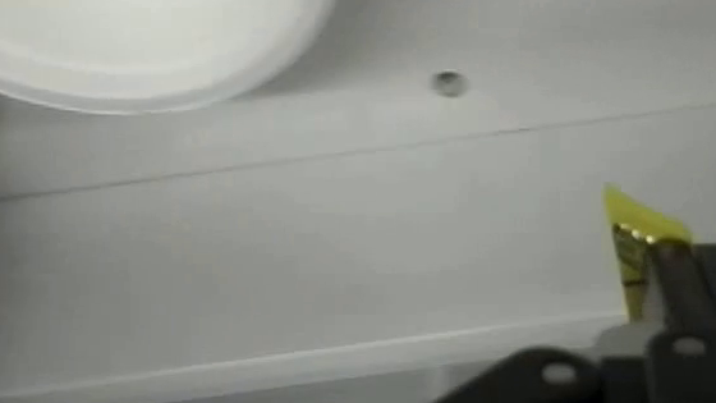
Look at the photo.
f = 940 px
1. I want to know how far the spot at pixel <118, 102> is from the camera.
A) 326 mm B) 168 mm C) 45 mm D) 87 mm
A) 326 mm
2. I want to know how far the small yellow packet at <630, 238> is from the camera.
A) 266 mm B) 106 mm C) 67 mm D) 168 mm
D) 168 mm
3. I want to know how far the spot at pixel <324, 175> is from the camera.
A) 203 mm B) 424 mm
B) 424 mm
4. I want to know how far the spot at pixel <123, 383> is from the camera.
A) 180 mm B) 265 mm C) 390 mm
C) 390 mm
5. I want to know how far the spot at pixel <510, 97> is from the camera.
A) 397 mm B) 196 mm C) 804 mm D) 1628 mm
A) 397 mm
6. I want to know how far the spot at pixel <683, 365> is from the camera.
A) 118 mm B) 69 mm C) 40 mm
A) 118 mm
